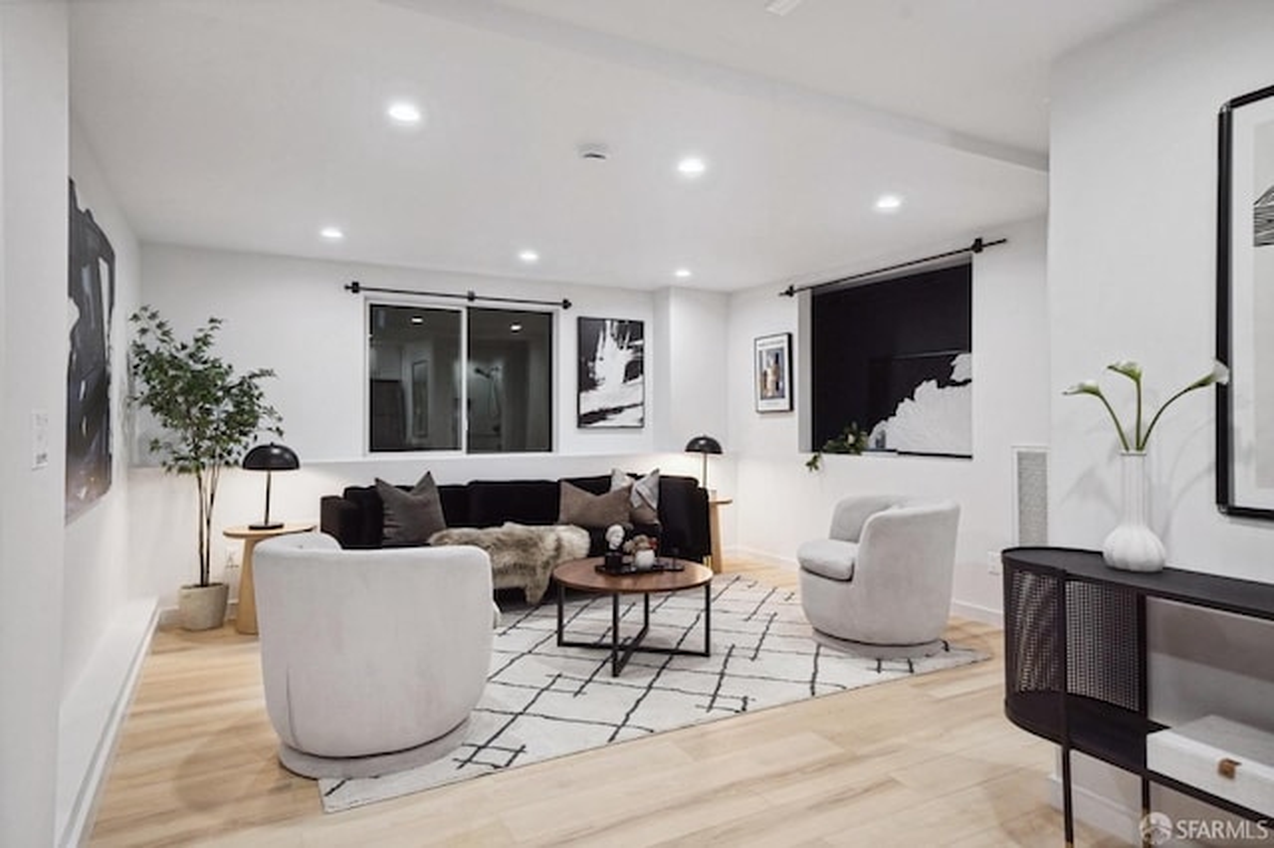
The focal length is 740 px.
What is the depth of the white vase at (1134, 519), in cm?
218.8
